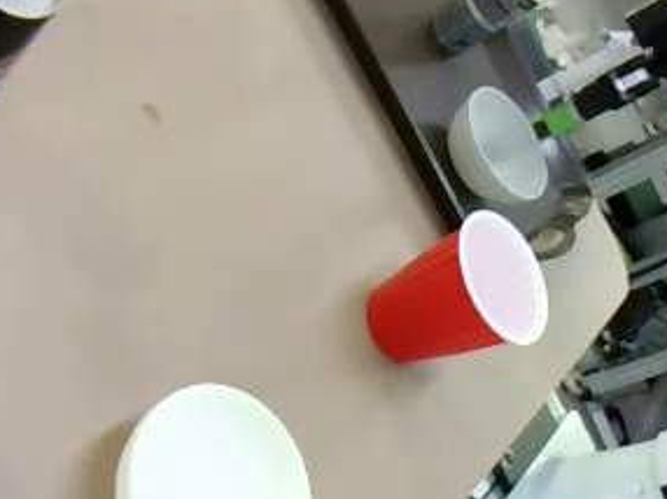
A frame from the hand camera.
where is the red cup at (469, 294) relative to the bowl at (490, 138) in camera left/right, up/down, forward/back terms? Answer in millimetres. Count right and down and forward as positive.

-29, 150, -218

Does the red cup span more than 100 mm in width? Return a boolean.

False

